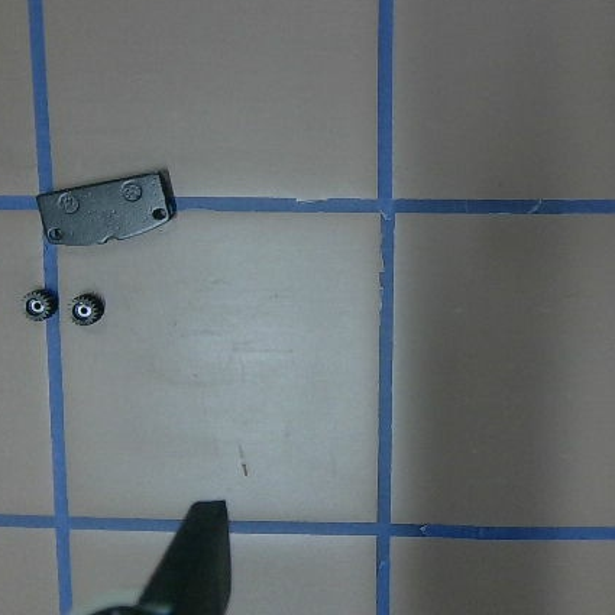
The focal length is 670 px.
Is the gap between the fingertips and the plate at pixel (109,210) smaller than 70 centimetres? Yes
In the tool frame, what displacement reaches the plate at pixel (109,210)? 20.0 centimetres to the left; 6.4 centimetres up; 31.1 centimetres forward
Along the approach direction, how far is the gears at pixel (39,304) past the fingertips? Roughly 31.6 centimetres
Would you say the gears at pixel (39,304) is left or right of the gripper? Left
